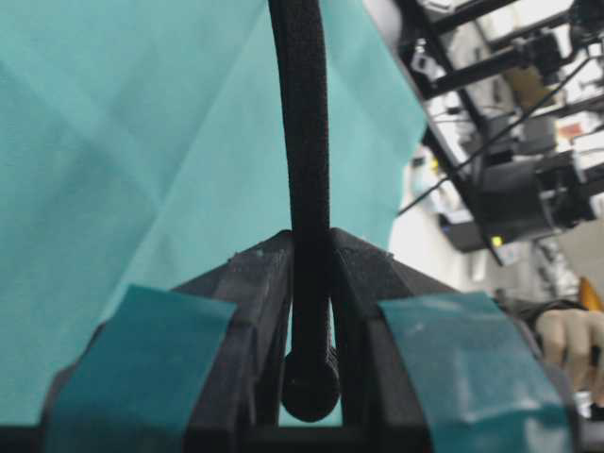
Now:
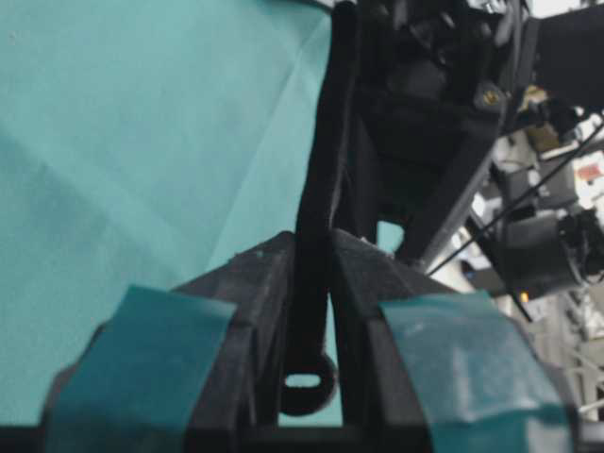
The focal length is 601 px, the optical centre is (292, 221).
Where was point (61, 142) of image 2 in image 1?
[19, 41]
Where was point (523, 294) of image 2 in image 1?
[495, 238]
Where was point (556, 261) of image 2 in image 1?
[530, 207]
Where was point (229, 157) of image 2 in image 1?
[200, 74]
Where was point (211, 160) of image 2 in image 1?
[181, 76]
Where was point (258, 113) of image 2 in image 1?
[233, 32]
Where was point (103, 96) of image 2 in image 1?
out of view
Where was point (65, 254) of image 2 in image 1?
[20, 156]
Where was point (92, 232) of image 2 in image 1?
[50, 137]
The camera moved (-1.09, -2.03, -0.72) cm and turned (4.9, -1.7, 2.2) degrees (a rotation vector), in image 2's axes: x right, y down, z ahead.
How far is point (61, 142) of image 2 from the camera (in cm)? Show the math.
In image 1: (19, 41)
Lens distortion: small
Corrected for the turn = (19, 41) rotated by (-4.9, 1.7, -2.2) degrees = (40, 107)
Parallax in y = 107 - 142 = -35 px
Pixels from centre = 107 - 221 = -114 px
Depth = (focal length × move down - pixels from centre × move ahead) / parallax = (601 × (-2.03) - (-114) × (-0.72)) / (-35) = (-1220.03 - 82.08) / (-35) = -1302.11 / (-35) = 37.2 cm
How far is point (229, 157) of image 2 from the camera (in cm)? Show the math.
In image 1: (200, 74)
Lens distortion: small
Corrected for the turn = (200, 74) rotated by (-4.9, 1.7, -2.2) degrees = (215, 131)
Parallax in y = 131 - 157 = -26 px
Pixels from centre = 131 - 221 = -90 px
Depth = (focal length × move down - pixels from centre × move ahead) / parallax = (601 × (-2.03) - (-90) × (-0.72)) / (-26) = (-1220.03 - 64.8) / (-26) = -1284.83 / (-26) = 49.4 cm
